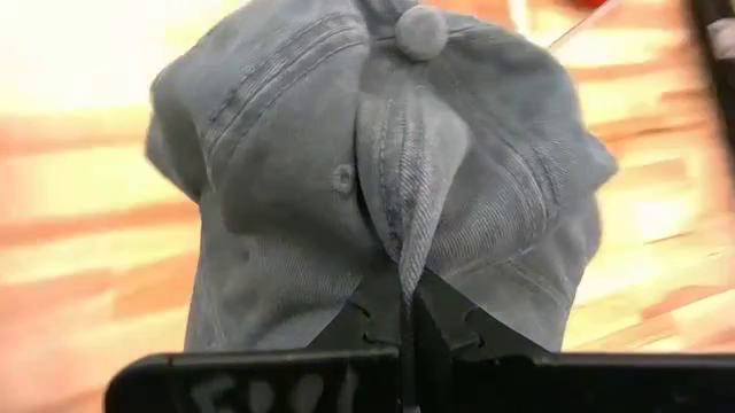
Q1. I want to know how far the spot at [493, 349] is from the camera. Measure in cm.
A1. 5.9 centimetres

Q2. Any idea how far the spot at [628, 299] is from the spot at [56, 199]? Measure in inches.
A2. 22.8 inches

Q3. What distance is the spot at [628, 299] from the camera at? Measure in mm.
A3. 433 millimetres

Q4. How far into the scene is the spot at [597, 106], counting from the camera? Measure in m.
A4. 0.451 metres

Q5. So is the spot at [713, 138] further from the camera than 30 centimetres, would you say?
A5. yes

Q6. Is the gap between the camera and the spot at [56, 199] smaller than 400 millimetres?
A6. yes

